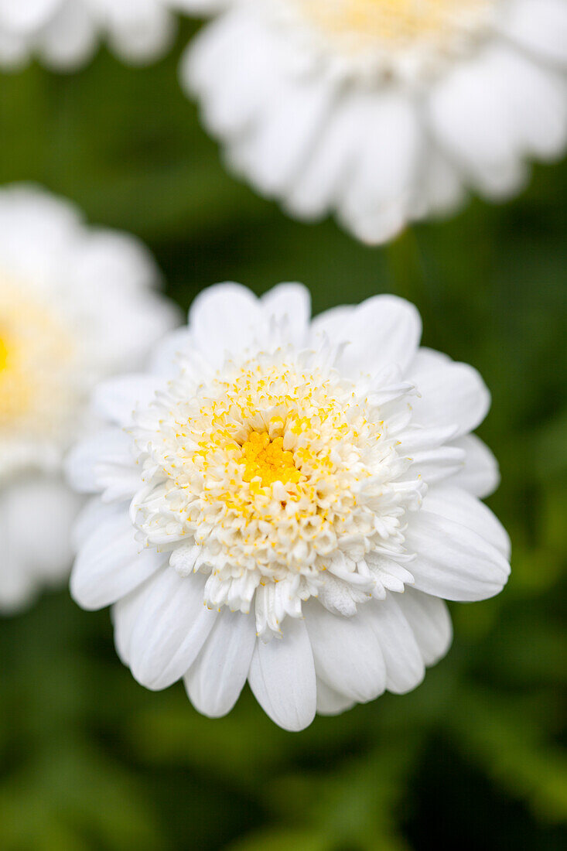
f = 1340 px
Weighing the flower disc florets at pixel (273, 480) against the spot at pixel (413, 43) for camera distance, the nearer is the flower disc florets at pixel (273, 480).
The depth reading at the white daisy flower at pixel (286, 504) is 14.2 cm.
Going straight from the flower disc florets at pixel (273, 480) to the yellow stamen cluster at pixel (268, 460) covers 0.3 cm.
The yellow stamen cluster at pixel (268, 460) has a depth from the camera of 14.5 cm.
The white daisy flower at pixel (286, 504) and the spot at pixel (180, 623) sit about 1.8 cm from each other.
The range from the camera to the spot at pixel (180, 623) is 14.6 cm.
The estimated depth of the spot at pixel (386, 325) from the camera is 15.2 cm.
